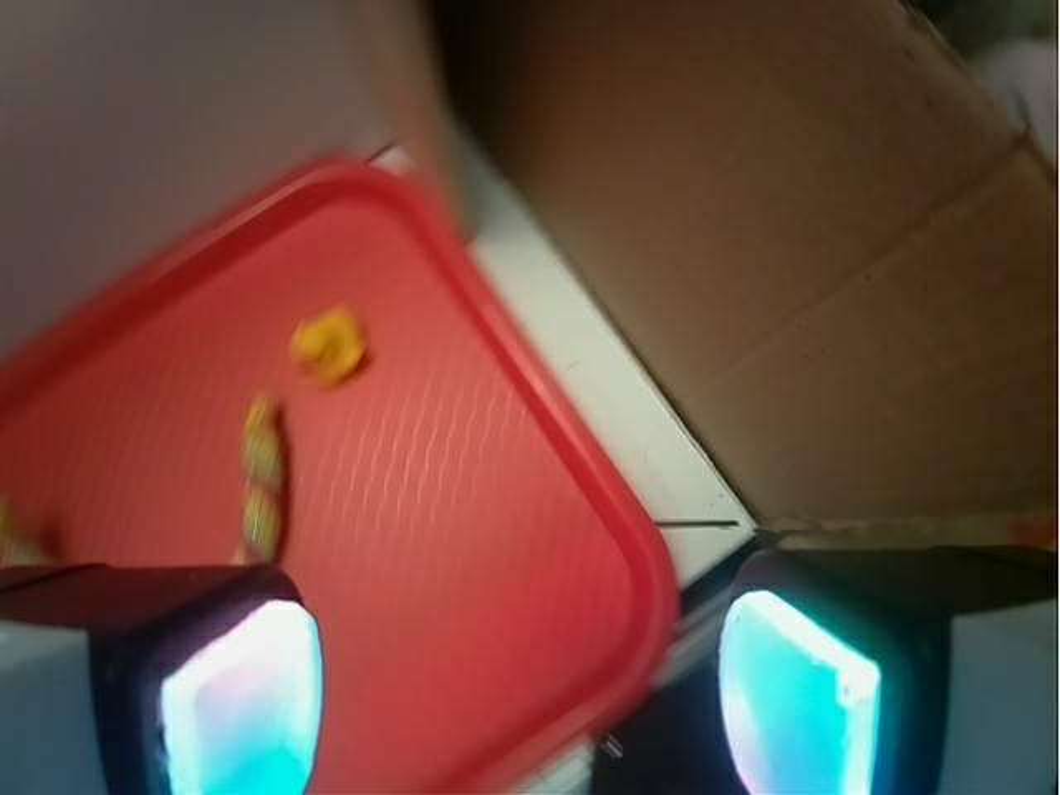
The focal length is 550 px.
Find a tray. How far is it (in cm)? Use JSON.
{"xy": [497, 497], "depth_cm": 25.6}
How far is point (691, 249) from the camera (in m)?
0.186
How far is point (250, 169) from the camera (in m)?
0.267
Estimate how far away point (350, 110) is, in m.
0.268
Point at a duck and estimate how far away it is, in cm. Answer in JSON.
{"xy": [330, 346], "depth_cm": 26.9}
